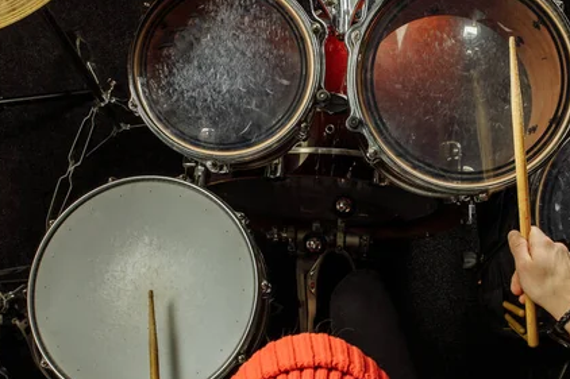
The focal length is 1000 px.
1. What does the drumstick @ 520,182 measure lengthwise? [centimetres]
40.9 centimetres.
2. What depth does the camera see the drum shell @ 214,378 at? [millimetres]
1413 millimetres.
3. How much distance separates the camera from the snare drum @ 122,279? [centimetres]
146.6 centimetres.
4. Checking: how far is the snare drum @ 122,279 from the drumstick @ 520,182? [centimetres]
59.1 centimetres.
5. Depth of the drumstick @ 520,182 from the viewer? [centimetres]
131.5 centimetres.
